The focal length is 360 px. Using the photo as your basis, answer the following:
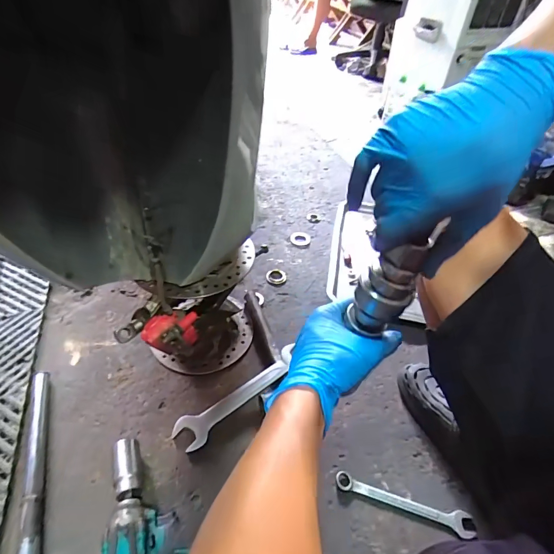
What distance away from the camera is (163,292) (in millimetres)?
557

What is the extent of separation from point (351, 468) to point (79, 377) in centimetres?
51.0

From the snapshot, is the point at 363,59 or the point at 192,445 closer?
the point at 192,445

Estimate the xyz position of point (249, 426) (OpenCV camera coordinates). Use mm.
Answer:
(-49, 262, 627)

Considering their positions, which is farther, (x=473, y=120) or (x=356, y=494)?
(x=356, y=494)

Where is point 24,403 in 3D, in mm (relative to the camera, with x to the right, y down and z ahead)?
(-428, 216, 607)

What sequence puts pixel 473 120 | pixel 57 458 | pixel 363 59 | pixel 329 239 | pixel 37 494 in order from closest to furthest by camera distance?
pixel 473 120 < pixel 37 494 < pixel 57 458 < pixel 329 239 < pixel 363 59

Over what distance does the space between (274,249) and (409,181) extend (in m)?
0.750

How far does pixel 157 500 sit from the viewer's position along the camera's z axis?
534 mm

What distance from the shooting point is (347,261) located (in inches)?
37.29

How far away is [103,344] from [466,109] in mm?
725

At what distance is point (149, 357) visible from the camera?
2.312ft

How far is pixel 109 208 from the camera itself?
50.0 cm

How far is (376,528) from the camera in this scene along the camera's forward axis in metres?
0.524

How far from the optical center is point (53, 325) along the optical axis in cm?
75.1

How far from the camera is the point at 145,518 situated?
472 mm

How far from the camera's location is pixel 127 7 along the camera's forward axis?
1.225 ft

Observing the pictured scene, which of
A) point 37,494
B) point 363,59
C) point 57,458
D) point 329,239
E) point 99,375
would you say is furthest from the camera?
point 363,59

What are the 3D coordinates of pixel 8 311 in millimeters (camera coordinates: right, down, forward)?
(-569, 72, 756)

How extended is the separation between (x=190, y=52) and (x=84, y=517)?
0.634 m

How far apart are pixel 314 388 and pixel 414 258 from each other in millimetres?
131

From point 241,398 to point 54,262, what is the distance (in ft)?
1.203
